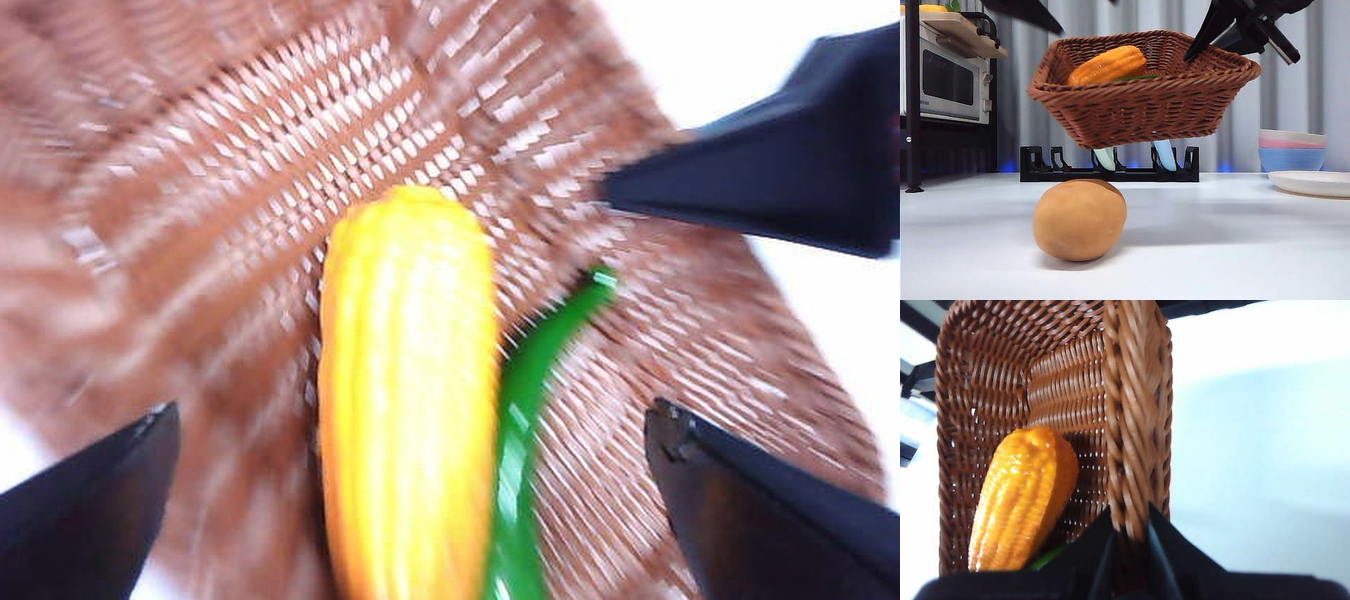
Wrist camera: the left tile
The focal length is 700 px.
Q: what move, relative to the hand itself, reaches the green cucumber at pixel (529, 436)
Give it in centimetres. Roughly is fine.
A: It needs 4 cm to the right, 6 cm down and 9 cm forward.
